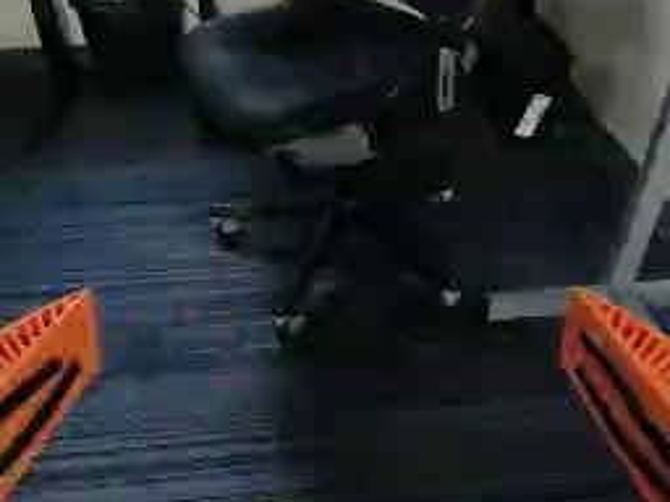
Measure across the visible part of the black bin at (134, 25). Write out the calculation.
Real size ≈ 31.8 cm
Endpoints: (85, 30), (182, 22)
Apparent size = √((182 − 85)² + (30 − 22)²) = 97 px
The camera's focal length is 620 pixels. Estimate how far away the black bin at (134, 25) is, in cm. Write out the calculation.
Depth = focal length × real size / apparent size = 620 × 31.8 / 97 = 203.3 cm
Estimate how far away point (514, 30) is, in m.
2.032
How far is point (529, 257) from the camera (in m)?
1.522
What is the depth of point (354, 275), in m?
1.457
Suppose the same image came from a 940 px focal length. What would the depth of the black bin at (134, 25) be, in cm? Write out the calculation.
Depth = focal length × real size / apparent size = 940 × 31.8 / 97 = 308.2 cm
